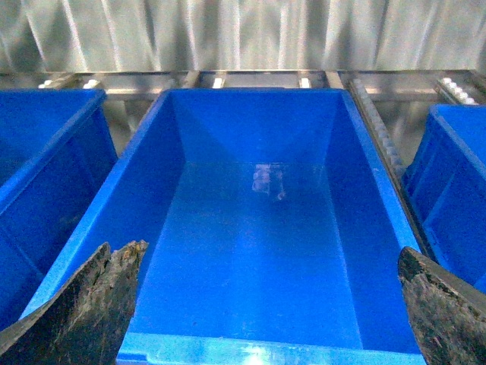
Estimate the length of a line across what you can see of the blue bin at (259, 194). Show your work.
Physical size ≈ 35.3 cm
Edge pixels: (78, 226), (409, 227)
Size in pixels = √((409 − 78)² + (227 − 226)²) = 331 px
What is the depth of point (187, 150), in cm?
67.5
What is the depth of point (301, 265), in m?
0.478
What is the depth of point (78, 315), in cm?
7.0
